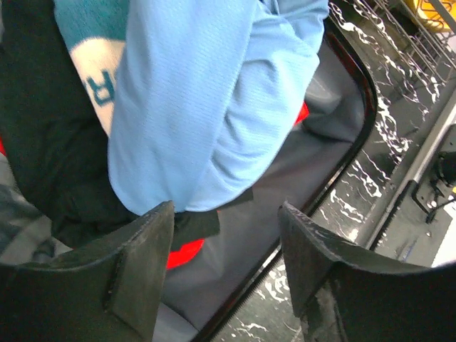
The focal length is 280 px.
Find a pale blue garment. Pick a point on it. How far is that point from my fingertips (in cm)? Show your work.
Where the fingertips would meet: pixel (225, 209), depth ~ 14.9 cm
Pale blue garment: pixel (214, 75), depth ~ 17.0 cm
Forward = object depth - fingertip depth = 17.0 - 14.9 = 2.1 cm
Right of the fingertips ~ -0.7 cm
Down from the fingertips ~ -8.0 cm
Straight-line distance = sqrt(forward**2 + right**2 + down**2) = sqrt(2.1**2 + (-0.7)**2 + (-8.0)**2) = 8.3 cm
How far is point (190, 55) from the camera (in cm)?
16.5
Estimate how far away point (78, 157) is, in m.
0.262
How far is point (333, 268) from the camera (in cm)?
7.1
